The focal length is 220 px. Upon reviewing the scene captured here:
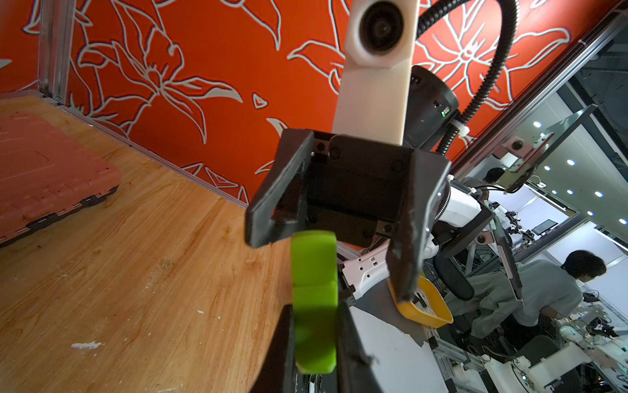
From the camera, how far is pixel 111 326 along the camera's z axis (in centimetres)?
31.1

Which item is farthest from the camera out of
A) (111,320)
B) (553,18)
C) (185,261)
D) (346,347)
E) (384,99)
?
(553,18)

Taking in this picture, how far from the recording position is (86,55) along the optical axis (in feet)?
1.75

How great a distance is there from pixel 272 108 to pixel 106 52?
0.41 metres

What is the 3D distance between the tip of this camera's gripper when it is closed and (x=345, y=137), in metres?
0.10

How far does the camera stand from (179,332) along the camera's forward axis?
0.35 meters

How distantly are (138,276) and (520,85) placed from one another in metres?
0.94

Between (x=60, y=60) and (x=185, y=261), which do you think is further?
(x=60, y=60)

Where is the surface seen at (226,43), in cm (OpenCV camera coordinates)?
(-22.0, -33.0, 52.9)

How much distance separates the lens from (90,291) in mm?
324

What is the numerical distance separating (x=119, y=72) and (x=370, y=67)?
0.70 m

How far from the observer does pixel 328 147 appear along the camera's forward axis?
0.519 feet

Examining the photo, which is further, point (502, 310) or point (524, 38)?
point (502, 310)

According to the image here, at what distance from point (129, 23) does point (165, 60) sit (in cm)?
9.2

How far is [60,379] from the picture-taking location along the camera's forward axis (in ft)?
0.84

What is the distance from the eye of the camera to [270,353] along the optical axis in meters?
0.07

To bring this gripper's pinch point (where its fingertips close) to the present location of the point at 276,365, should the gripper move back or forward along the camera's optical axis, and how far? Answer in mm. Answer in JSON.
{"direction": "back", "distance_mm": 31}

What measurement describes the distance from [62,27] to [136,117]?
0.21m

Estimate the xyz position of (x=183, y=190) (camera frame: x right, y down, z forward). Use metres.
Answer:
(-0.343, 0.000, 0.560)

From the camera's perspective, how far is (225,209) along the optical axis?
0.60m

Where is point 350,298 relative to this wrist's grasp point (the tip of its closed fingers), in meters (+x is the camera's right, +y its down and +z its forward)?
(0.067, 0.158, 0.357)

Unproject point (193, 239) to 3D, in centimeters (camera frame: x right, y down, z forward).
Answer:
(-27.1, 10.1, 48.1)

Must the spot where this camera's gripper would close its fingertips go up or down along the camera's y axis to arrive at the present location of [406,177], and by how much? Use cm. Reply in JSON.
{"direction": "up", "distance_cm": 5.8}

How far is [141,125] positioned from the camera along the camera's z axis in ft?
2.02

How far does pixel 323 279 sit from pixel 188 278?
434 mm

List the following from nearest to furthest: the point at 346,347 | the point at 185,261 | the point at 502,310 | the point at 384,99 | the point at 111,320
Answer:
the point at 346,347
the point at 384,99
the point at 111,320
the point at 185,261
the point at 502,310

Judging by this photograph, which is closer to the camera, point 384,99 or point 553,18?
point 384,99
